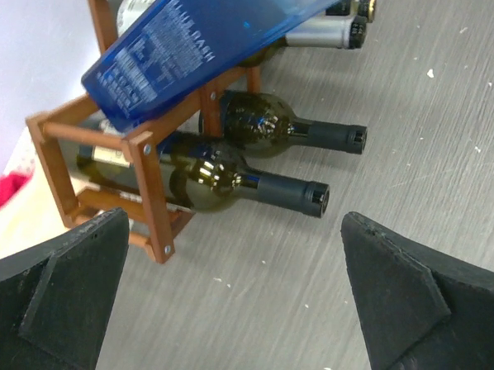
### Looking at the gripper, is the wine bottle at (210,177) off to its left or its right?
left

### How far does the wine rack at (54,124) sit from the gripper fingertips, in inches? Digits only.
9.5

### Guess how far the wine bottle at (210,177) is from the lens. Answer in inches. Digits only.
12.3

